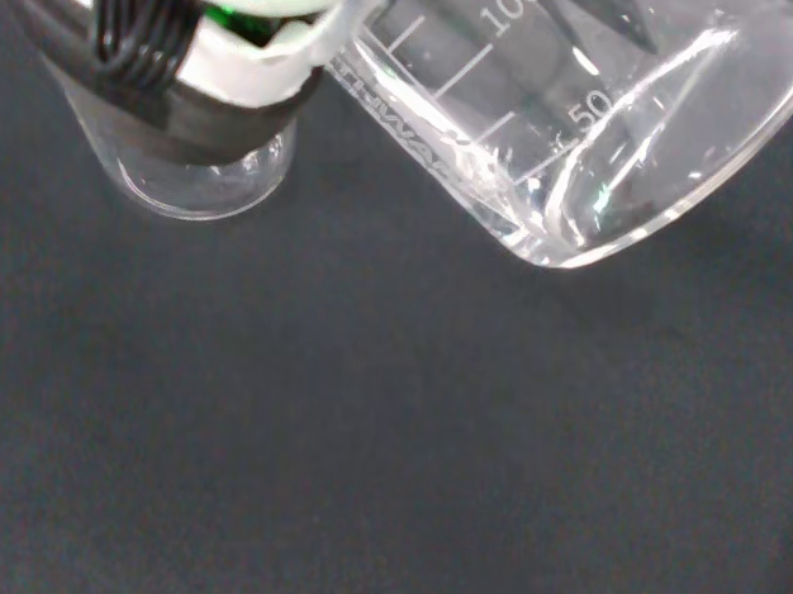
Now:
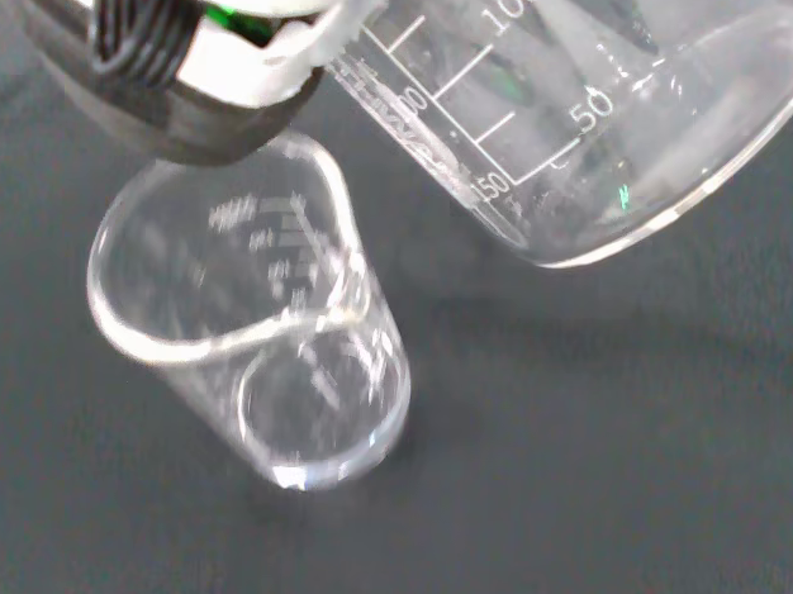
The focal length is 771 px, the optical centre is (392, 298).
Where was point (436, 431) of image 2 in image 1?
[313, 180]
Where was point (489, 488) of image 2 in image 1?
[359, 240]
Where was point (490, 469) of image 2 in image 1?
[362, 223]
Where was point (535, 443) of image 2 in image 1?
[408, 207]
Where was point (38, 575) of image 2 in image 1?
out of view
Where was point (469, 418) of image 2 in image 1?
[348, 174]
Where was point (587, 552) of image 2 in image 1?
[440, 307]
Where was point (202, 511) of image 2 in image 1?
[49, 218]
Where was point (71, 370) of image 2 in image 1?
out of view
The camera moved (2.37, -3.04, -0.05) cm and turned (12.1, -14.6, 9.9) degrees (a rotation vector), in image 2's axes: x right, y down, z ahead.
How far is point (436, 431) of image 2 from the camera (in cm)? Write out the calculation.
Match in image 1: (313, 180)
Lens distortion: small
With the camera's turn undone = (313, 180) rotated by (-12.1, 14.6, -9.9) degrees = (505, 342)
Disparity in y = 342 − 431 = -89 px
Pixels from centre = 342 − 298 = 44 px
Depth = (focal length × move down − pixels from centre × move ahead) / disparity = (771 × (-3.04) − 44 × (-0.05)) / (-89) = (-2343.84 − (-2.2)) / (-89) = -2341.64 / (-89) = 26.3 cm
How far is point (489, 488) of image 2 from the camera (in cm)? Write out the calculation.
Match in image 1: (359, 240)
Lens distortion: small
With the camera's turn undone = (359, 240) rotated by (-12.1, 14.6, -9.9) degrees = (563, 393)
Disparity in y = 393 − 488 = -95 px
Pixels from centre = 393 − 298 = 95 px
Depth = (focal length × move down − pixels from centre × move ahead) / disparity = (771 × (-3.04) − 95 × (-0.05)) / (-95) = (-2343.84 − (-4.75)) / (-95) = -2339.09 / (-95) = 24.6 cm
